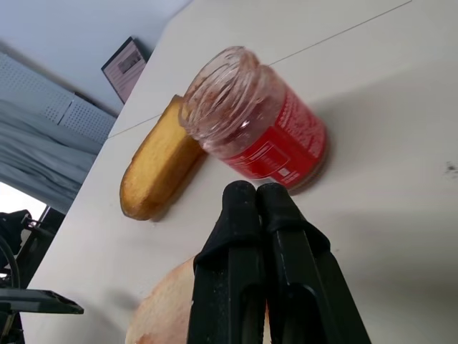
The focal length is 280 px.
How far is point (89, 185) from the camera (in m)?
0.593
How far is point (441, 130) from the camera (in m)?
0.136
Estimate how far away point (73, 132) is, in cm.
141.8
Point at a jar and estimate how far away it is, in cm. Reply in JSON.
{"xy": [244, 115], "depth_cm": 14.6}
